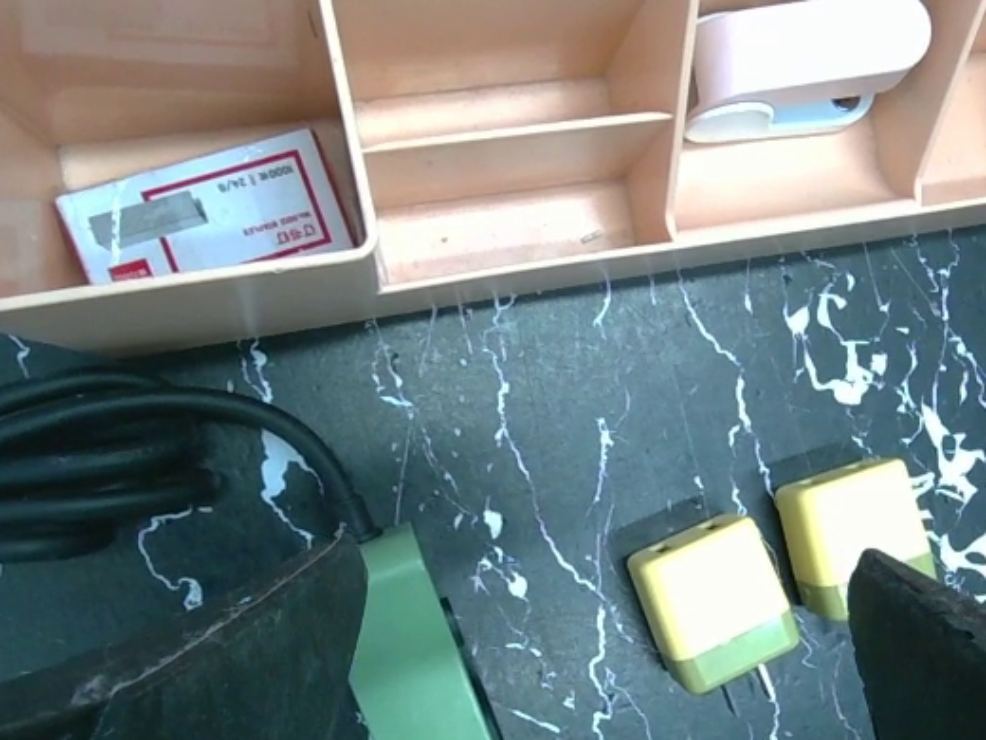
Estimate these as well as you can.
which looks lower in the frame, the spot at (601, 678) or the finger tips The spot at (601, 678).
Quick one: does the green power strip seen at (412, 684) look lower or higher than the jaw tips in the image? Lower.
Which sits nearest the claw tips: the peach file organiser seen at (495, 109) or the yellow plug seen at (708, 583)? The yellow plug.
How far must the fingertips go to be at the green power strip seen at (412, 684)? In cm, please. 8.8 cm.
